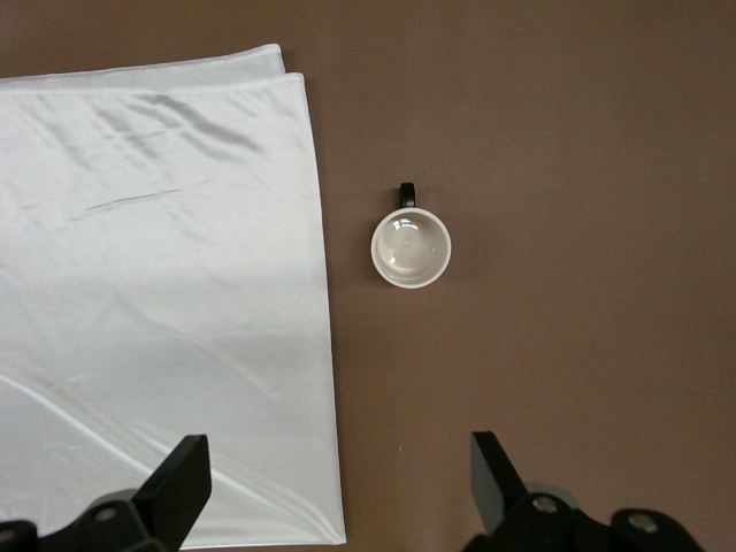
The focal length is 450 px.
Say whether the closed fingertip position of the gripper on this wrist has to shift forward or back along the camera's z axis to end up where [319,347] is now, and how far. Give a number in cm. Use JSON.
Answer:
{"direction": "forward", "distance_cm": 46.8}

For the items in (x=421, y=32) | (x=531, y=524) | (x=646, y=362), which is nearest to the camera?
(x=531, y=524)

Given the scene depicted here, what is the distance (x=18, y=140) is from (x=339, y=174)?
0.438m

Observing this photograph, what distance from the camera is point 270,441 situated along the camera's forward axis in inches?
25.68

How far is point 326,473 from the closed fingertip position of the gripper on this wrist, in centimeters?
54.7

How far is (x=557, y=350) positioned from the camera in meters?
0.625

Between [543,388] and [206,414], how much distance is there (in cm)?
48.9

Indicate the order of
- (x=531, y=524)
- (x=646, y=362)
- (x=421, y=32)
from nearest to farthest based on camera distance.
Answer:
(x=531, y=524) < (x=421, y=32) < (x=646, y=362)

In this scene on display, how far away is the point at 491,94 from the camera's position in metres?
0.580

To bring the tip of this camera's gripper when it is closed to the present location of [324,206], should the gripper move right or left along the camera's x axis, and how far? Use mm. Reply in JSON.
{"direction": "left", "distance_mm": 51}

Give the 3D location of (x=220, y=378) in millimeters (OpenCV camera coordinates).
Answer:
(-217, 146, 641)

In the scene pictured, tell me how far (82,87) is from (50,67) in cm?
4.9

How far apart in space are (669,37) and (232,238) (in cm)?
62.8

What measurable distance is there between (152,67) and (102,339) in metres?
0.384

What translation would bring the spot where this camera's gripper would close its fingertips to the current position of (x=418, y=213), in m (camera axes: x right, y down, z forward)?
(0.067, -0.137, 0.369)

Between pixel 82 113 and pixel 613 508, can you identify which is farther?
pixel 613 508

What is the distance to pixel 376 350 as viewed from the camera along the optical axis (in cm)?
63.2

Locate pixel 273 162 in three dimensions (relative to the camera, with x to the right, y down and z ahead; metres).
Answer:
(-0.131, -0.154, 0.596)

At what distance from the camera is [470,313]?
0.621m

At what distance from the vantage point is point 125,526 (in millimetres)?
99

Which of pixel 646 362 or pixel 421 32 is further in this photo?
pixel 646 362

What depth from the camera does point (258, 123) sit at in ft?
1.932

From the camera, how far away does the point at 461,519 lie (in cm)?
66.5

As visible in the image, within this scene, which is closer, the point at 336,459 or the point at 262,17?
the point at 262,17

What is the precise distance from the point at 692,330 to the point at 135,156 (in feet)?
2.644

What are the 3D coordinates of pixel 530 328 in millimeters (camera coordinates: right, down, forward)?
(224, 71, 621)

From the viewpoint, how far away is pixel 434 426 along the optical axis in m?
0.645
